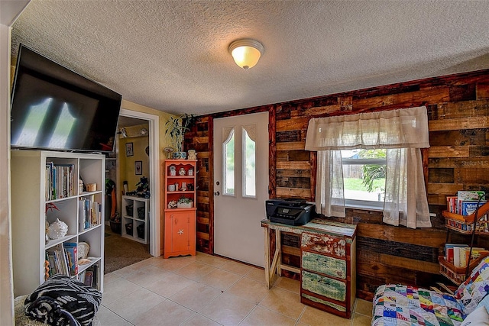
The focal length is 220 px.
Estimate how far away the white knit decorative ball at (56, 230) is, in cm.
190.1
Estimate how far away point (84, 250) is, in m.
2.230
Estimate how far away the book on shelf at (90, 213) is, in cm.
225.0
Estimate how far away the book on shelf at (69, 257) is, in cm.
199.0
